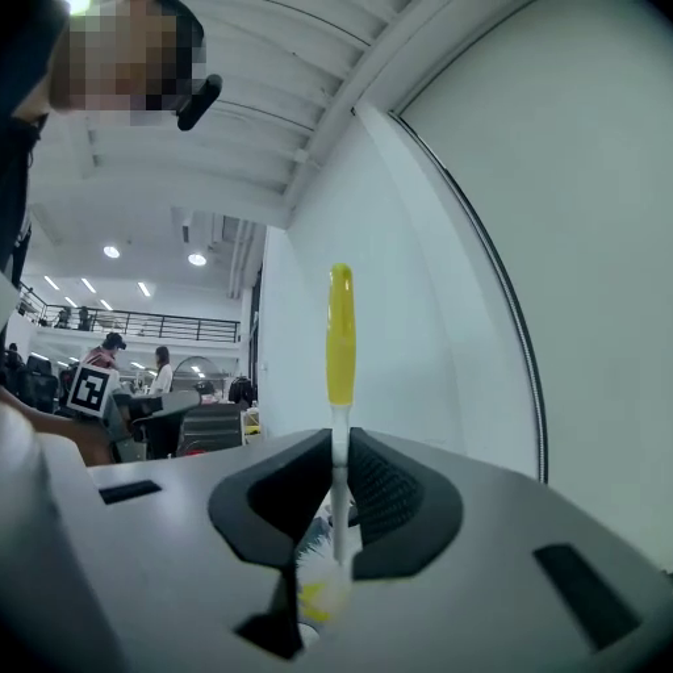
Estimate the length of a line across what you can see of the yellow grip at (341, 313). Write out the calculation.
Real size ≈ 8.3 cm
Edge pixels: (341, 264), (341, 404)
Size in the image = 404 - 264 = 140 px
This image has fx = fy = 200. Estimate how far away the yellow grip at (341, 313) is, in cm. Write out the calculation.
Distance = focal length × real size / size in the image = 200 × 8.3 / 140 = 11.9 cm
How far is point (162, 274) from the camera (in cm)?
439.1
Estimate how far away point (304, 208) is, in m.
1.388
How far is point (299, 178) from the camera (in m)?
1.290
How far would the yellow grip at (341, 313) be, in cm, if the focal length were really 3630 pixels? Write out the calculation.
Distance = focal length × real size / size in the image = 3630 × 8.3 / 140 = 215.2 cm
